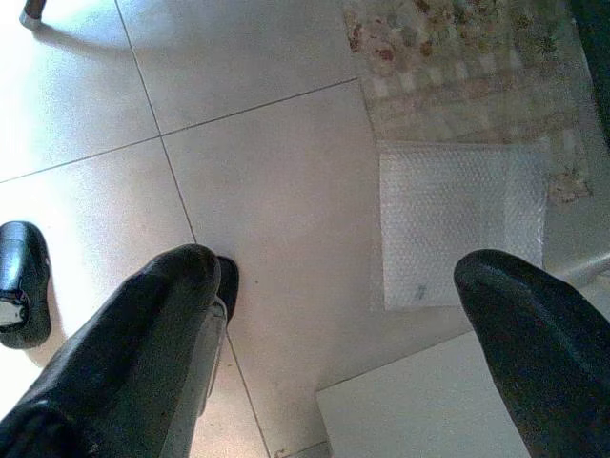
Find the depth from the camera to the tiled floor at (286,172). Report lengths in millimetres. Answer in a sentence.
The tiled floor at (286,172) lies at roughly 630 mm from the camera.
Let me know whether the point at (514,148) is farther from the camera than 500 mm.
Yep.
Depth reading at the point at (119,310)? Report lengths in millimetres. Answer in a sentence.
From where the picture was taken, the point at (119,310) is about 67 mm away.
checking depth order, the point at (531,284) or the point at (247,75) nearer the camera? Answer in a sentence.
Of the point at (531,284) and the point at (247,75), the shallower in depth is the point at (531,284).
